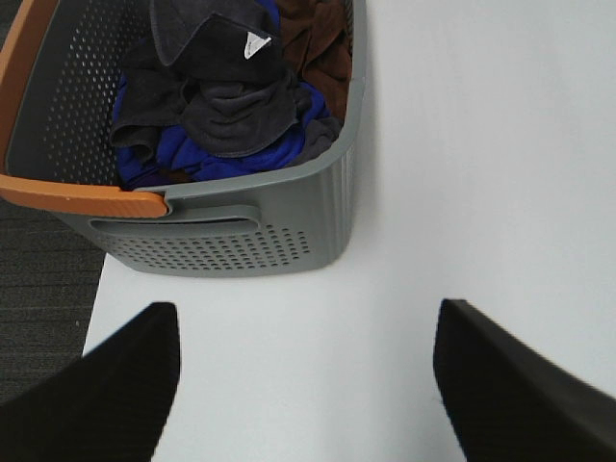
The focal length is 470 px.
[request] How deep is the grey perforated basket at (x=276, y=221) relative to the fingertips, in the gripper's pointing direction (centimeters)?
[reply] Roughly 21.2 centimeters.
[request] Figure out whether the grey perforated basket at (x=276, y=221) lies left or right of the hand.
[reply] Left.
